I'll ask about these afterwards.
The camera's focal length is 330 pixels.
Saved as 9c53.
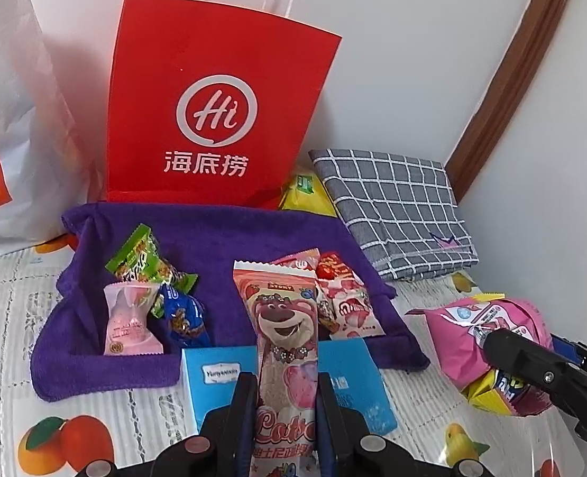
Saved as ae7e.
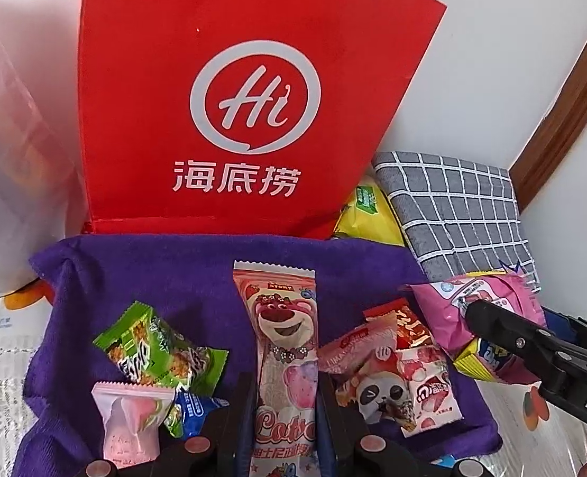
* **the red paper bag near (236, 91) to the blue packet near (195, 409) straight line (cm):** 19.1
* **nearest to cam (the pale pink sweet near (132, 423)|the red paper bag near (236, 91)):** pale pink sweet
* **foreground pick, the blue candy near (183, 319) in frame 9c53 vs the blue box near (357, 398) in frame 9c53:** blue box
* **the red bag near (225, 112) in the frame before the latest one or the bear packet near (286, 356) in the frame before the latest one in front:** bear packet
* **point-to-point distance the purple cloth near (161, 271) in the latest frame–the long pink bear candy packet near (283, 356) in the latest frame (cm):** 17.7
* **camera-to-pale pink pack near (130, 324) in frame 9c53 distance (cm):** 23.4
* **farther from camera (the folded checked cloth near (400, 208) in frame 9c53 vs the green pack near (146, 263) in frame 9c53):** folded checked cloth
